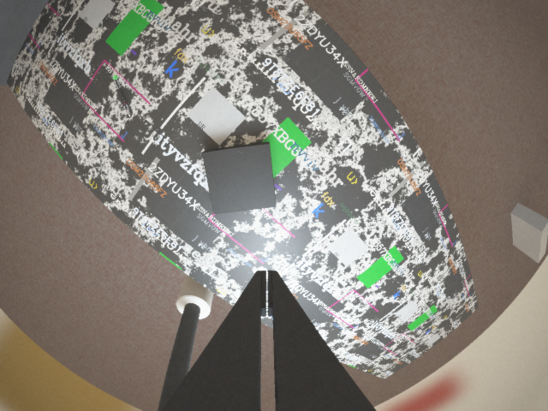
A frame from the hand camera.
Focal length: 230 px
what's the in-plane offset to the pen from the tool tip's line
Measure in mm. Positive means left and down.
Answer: +276, -144
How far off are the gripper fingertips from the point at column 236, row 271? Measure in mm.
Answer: 412
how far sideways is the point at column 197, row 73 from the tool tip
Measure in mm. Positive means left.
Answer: +123
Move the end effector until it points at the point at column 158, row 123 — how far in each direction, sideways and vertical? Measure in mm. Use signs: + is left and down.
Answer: +202, -76
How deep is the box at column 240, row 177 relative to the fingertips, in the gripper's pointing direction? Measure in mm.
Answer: 293
